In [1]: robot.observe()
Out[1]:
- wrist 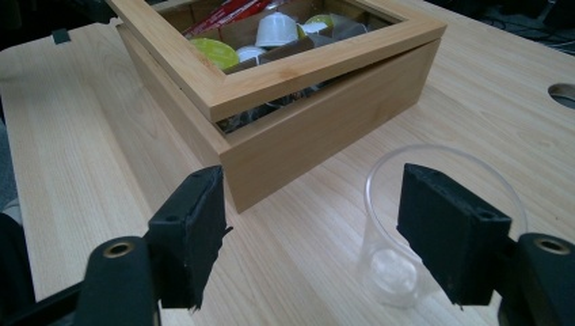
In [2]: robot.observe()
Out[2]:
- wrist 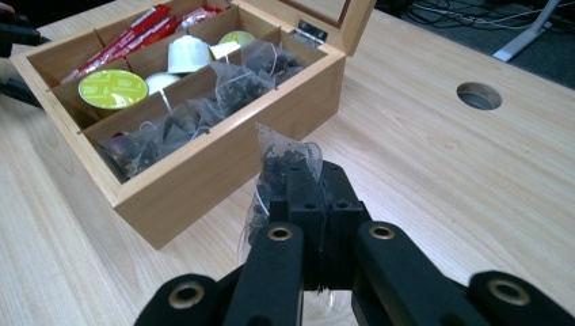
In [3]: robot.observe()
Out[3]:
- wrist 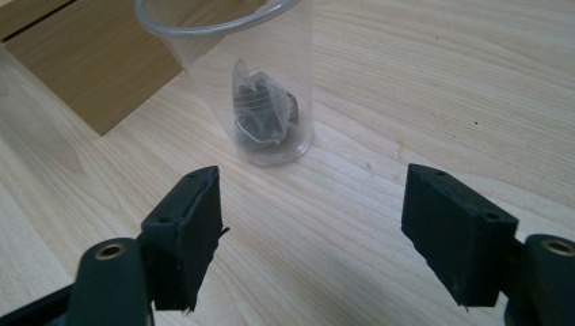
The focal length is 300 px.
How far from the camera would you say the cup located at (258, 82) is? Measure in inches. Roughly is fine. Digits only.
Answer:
5
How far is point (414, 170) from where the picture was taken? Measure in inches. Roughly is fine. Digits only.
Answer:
4
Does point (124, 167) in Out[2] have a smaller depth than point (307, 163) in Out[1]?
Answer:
yes
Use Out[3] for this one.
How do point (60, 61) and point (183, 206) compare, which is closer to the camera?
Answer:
point (183, 206)
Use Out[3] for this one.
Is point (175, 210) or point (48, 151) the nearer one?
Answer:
point (175, 210)
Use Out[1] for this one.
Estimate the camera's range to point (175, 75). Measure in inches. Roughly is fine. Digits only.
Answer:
8
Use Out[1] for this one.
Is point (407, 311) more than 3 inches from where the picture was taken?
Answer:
yes
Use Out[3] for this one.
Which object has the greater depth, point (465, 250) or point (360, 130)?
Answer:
point (360, 130)
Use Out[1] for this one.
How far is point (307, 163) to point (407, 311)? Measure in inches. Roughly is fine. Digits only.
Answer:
5
